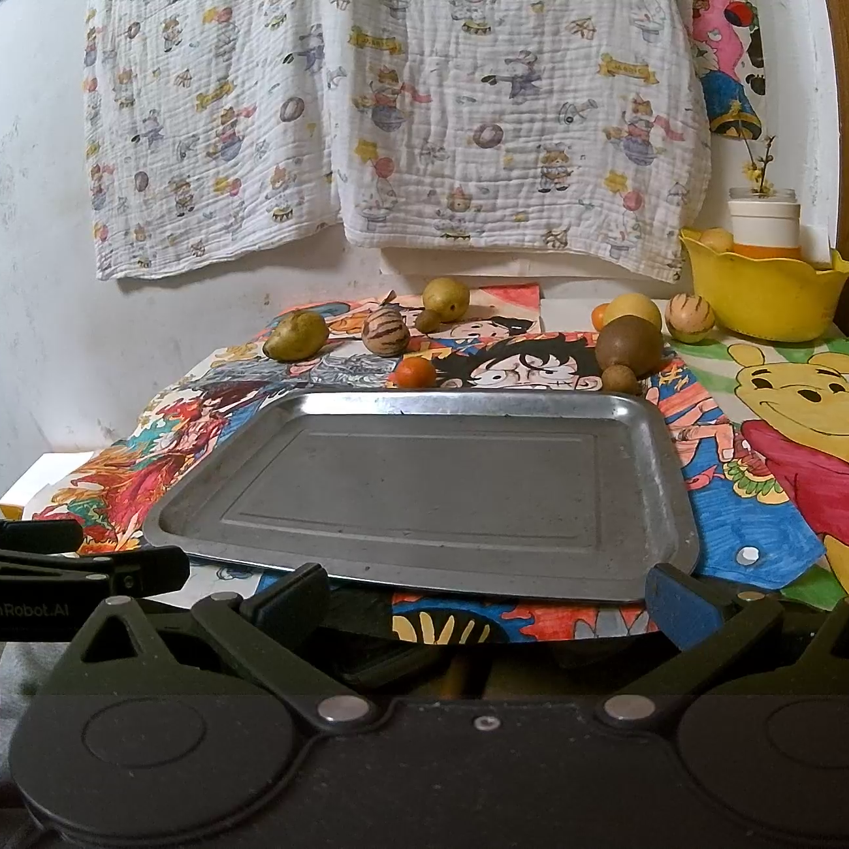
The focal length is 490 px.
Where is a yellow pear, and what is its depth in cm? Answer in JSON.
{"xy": [447, 296], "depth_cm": 54.4}
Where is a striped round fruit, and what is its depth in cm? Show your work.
Position in the image: (384, 332)
Opposite edges: (361, 337), (405, 320)
Apparent span = sqrt((405 - 361)**2 + (337 - 320)**2) = 47 px
Actual span ~ 4.7 cm
Distance = focal length * actual span / apparent span = 490 * 4.7 / 47 = 49.0 cm
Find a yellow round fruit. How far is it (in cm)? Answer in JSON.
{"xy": [636, 307], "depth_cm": 43.0}
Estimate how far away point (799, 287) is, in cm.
39.0
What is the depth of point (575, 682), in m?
0.179
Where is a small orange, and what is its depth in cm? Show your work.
Position in the image: (415, 373)
Opposite edges: (394, 371), (435, 371)
Apparent span = 435 - 394 = 41 px
Actual span ~ 3.5 cm
Distance = focal length * actual span / apparent span = 490 * 3.5 / 41 = 41.8 cm
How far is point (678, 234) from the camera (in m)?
0.529
